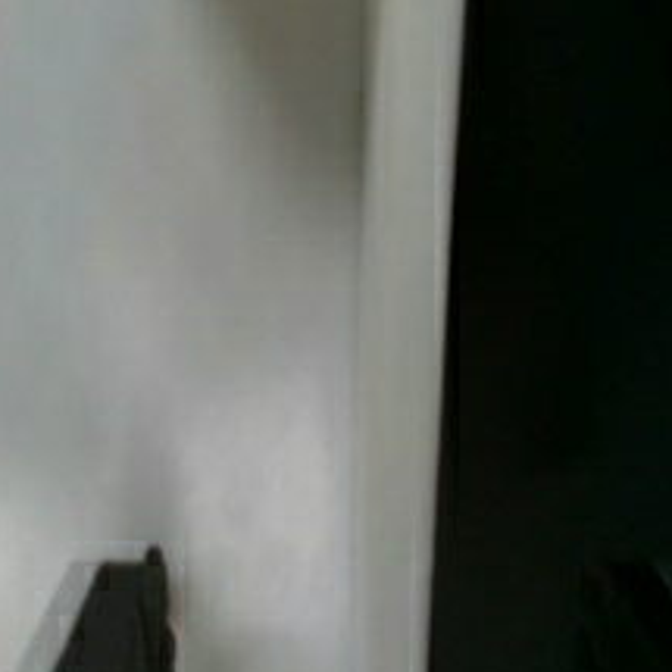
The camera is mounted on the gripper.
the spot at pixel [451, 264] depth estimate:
8.4 centimetres.
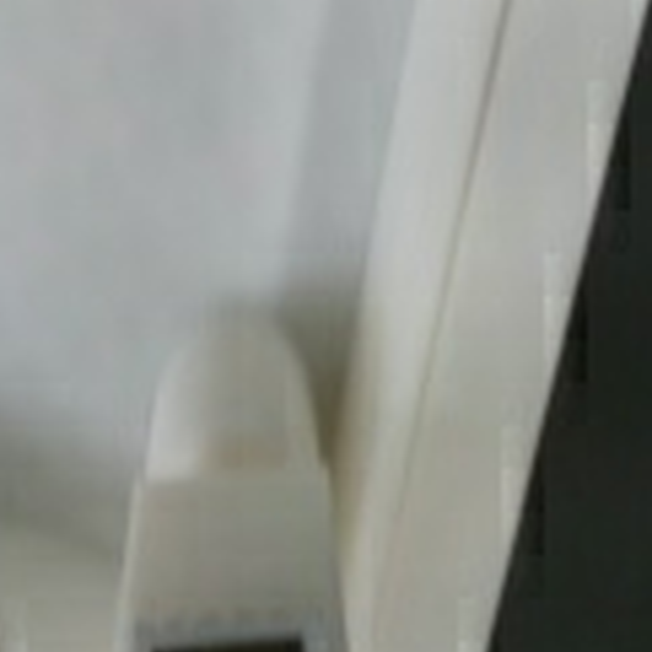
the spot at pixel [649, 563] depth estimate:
18.9 centimetres.
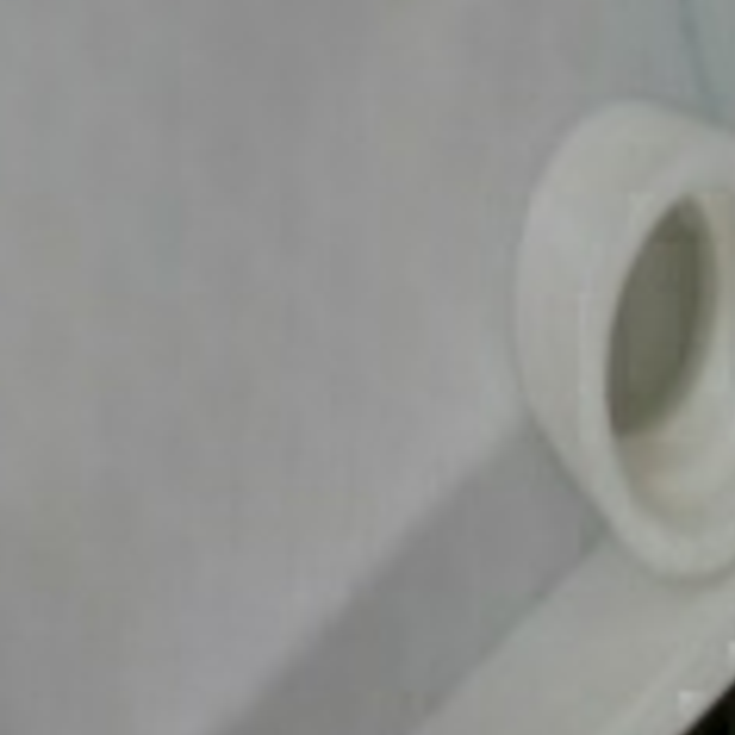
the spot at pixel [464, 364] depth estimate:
15.2 centimetres.
